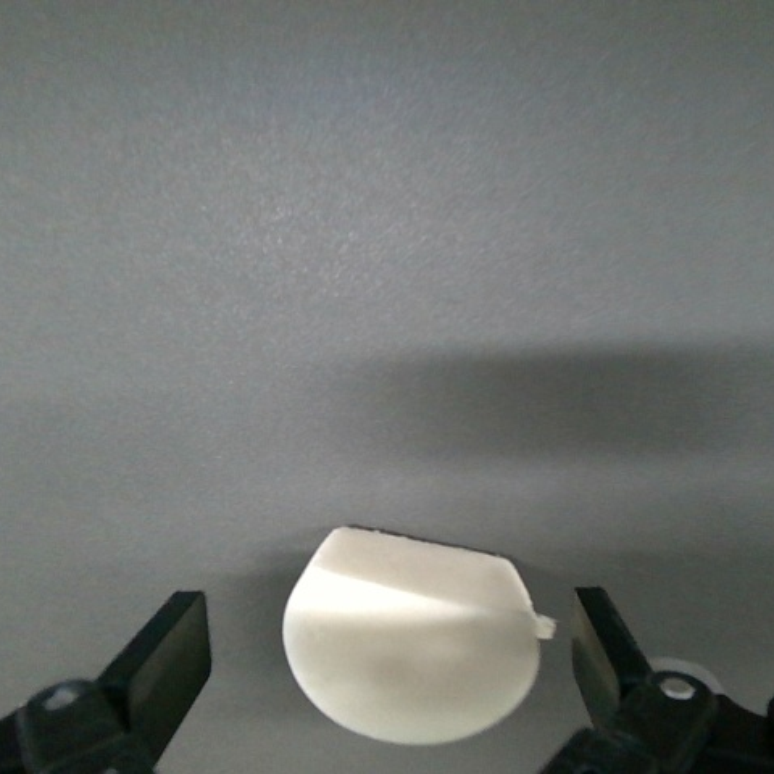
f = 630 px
The white half-moon bun sits 1.1 cm from the gripper's fingertips.
